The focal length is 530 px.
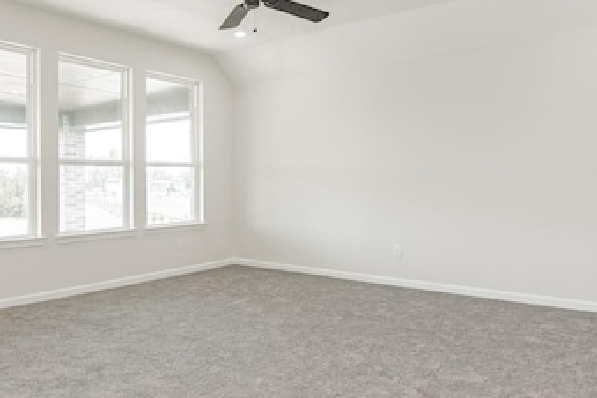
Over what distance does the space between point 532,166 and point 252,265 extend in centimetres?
370

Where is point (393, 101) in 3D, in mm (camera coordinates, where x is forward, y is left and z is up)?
(6080, -1059, 1121)

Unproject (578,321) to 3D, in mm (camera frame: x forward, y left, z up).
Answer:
(4652, -2305, -1011)

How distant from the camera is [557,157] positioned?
5.15 m

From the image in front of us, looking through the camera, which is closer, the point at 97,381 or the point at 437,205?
the point at 97,381

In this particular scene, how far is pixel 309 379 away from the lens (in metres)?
3.20

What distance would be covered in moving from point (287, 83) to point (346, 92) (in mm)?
889

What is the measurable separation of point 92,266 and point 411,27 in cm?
422

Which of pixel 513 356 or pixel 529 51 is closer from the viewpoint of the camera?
pixel 513 356

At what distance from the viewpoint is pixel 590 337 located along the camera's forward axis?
420 centimetres

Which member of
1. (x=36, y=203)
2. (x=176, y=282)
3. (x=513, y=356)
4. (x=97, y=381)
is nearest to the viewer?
(x=97, y=381)

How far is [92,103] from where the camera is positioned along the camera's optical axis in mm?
5636

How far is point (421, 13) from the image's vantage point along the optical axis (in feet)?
17.3

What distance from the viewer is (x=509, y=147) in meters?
5.39

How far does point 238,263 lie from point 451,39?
3.98 m

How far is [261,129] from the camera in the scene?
7165 mm

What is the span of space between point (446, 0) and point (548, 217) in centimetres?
226

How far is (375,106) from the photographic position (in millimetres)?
6209

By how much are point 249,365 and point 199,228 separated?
3.71 m

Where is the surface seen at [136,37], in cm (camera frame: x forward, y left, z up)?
(596, 192, 190)

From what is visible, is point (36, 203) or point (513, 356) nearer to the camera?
point (513, 356)

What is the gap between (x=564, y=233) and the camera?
5148mm

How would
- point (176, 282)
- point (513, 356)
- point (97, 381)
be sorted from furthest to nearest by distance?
point (176, 282) → point (513, 356) → point (97, 381)
